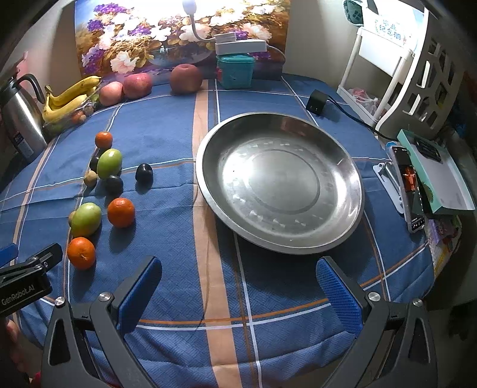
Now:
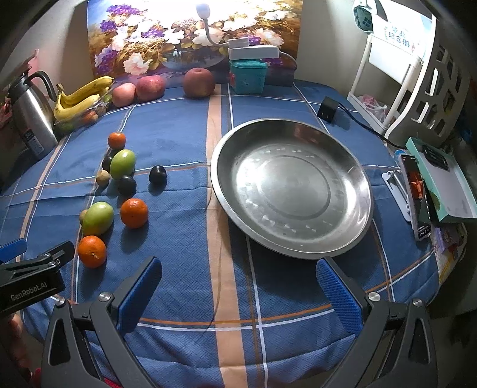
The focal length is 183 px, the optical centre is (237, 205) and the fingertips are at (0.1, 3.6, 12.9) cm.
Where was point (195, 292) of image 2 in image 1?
[184, 290]
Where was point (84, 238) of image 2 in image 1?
[73, 240]
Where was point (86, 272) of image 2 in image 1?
[77, 274]
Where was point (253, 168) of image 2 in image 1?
[240, 163]
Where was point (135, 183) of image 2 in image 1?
[122, 182]
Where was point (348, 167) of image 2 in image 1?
[338, 160]
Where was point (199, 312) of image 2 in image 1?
[189, 310]
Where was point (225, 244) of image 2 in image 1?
[212, 241]
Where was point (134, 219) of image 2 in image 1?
[122, 218]
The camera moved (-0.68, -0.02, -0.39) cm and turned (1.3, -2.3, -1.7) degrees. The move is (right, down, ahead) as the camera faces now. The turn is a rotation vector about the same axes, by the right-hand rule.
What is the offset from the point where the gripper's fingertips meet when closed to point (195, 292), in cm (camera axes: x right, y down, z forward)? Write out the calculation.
In image 1: (184, 290)
Lens distortion: too large to triangulate
Depth ≈ 17.6 cm
Right of the camera ≈ -4.5 cm
Down from the camera ≈ 9.3 cm
From the fingertips = (right, down, depth) − fingertips = (-4.5, 9.3, 17.6) − (0.1, 3.6, 12.9) = (-4.6, 5.7, 4.7) cm
If I closed now, would that point be between the fingertips? no
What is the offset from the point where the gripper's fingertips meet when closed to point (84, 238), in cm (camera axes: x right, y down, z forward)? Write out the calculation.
In image 1: (73, 240)
Lens distortion: too large to triangulate
Depth ≈ 16.1 cm
Right of the camera ≈ -18.6 cm
Down from the camera ≈ 4.1 cm
From the fingertips = (right, down, depth) − fingertips = (-18.6, 4.1, 16.1) − (0.1, 3.6, 12.9) = (-18.7, 0.5, 3.2) cm
If I closed now, would that point be between the fingertips? no
